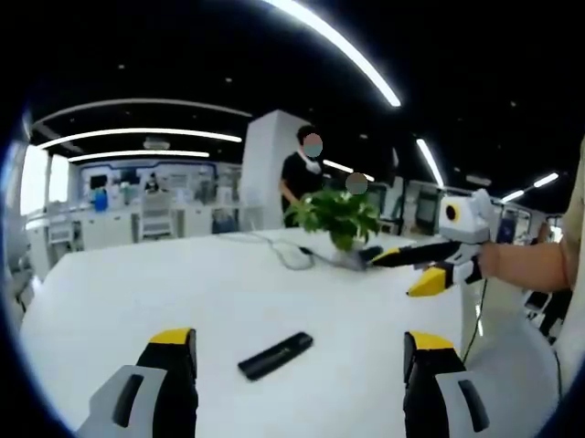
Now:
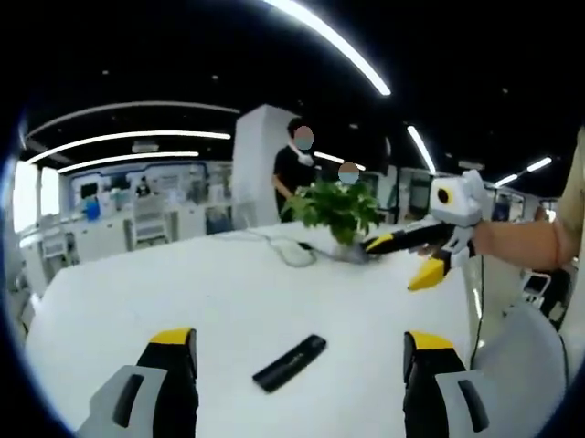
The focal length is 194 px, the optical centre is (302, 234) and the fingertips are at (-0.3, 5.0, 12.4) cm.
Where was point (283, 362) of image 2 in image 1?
[269, 354]
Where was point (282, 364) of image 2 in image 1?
[268, 356]
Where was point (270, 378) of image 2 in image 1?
[255, 367]
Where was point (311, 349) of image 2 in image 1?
[298, 345]
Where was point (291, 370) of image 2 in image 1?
[276, 362]
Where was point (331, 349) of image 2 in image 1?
[318, 347]
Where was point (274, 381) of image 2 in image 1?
[259, 371]
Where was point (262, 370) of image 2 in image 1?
[248, 359]
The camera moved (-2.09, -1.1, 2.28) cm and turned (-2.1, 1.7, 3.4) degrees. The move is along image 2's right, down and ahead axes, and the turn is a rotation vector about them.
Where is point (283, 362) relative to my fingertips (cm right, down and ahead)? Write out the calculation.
Match in image 1: (269, 354)
Lens distortion: too large to triangulate
Depth ~ 26.7 cm
Right of the camera ~ -3.1 cm
Down from the camera ~ 20.9 cm
From the fingertips = (right, down, depth) - fingertips = (-3.1, 20.9, 26.7) - (-0.3, 5.0, 12.4) = (-2.8, 15.9, 14.3) cm
Between the fingers? no
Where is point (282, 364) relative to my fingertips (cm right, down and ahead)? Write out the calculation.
Match in image 1: (268, 356)
Lens distortion: too large to triangulate
Depth ~ 26.3 cm
Right of the camera ~ -3.2 cm
Down from the camera ~ 21.2 cm
From the fingertips = (right, down, depth) - fingertips = (-3.2, 21.2, 26.3) - (-0.3, 5.0, 12.4) = (-2.9, 16.2, 13.9) cm
Between the fingers? no
